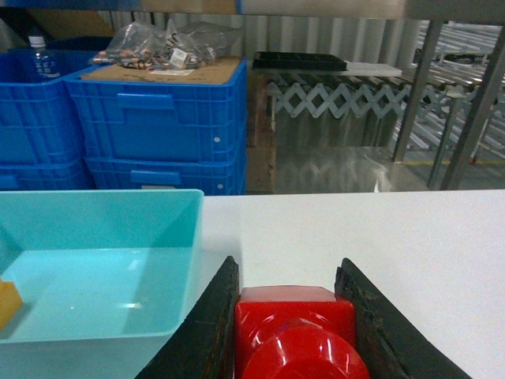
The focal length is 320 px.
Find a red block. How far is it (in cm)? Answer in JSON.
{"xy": [295, 331], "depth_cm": 6.8}
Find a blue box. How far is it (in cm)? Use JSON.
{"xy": [137, 121], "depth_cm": 62.6}
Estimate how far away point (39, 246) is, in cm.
48.5
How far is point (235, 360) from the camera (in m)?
0.082
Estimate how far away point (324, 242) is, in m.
0.537
